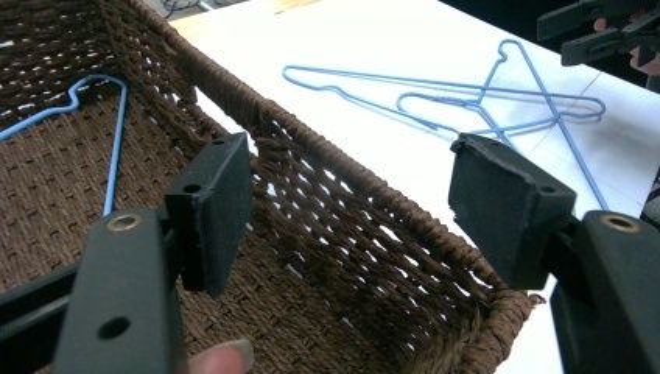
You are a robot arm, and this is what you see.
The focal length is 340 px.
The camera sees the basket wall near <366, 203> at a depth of 15.3 centimetres.
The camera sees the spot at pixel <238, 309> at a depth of 21.4 centimetres.
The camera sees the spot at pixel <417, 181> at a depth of 31.2 centimetres.
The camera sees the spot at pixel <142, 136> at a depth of 30.0 centimetres.
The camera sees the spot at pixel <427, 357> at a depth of 15.7 centimetres.
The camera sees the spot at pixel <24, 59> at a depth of 27.8 centimetres.
